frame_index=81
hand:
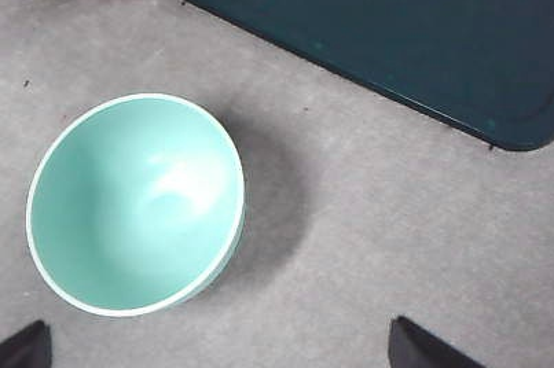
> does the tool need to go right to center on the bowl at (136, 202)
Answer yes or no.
no
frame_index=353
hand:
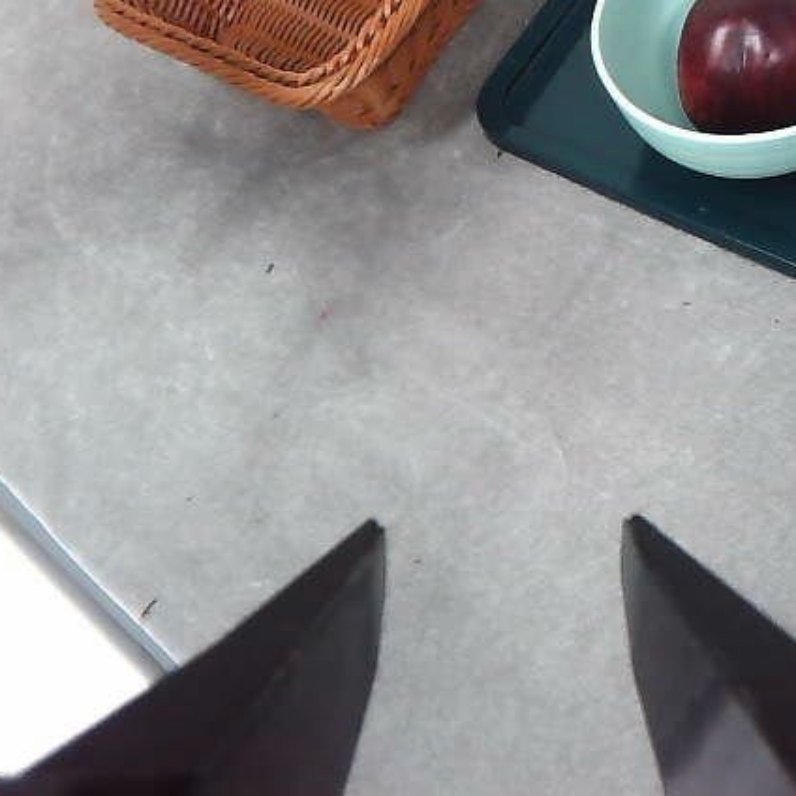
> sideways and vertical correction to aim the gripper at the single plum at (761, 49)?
right by 9.3 cm; up by 6.0 cm
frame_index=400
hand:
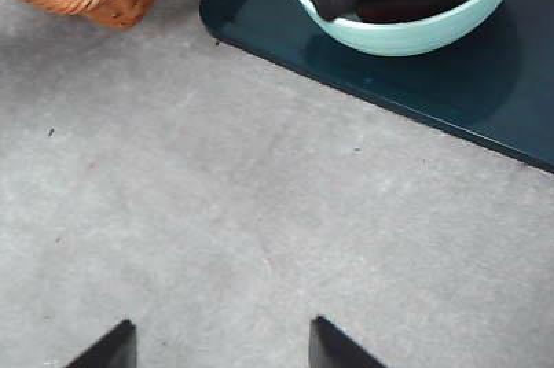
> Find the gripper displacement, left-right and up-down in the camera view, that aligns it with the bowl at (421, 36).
right by 9.3 cm; up by 3.4 cm
